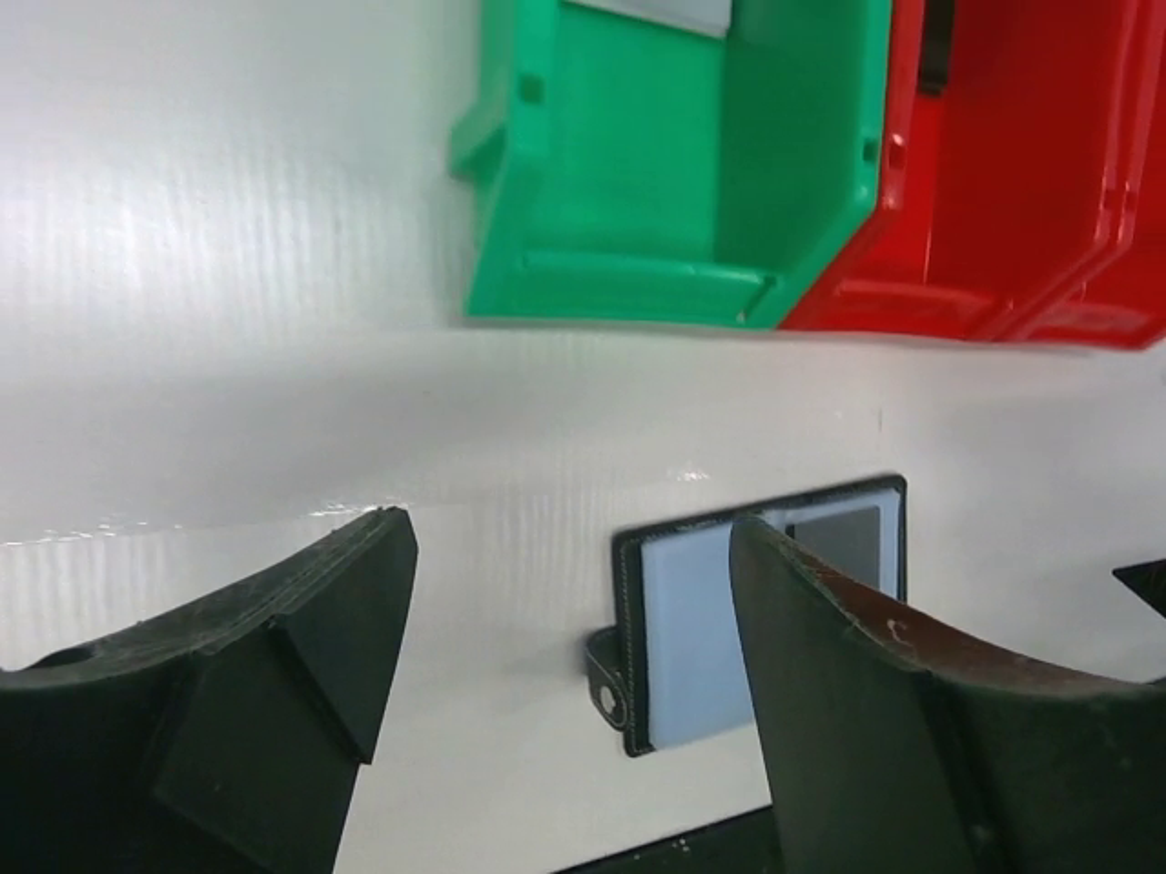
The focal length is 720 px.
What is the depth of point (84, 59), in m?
0.200
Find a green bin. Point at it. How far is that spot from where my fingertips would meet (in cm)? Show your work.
Where the fingertips would meet: at (568, 521), depth ≈ 15.0 cm
Green bin: at (665, 173), depth ≈ 27.4 cm
Forward = object depth - fingertip depth = 27.4 - 15.0 = 12.4 cm
Right of the fingertips ≈ 3.3 cm
Down from the fingertips ≈ -12.0 cm
Straight-line distance = √(forward² + right² + down²) = √(12.4² + 3.3² + (-12.0)²) = 17.6 cm
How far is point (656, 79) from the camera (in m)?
0.266
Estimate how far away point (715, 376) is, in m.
0.300
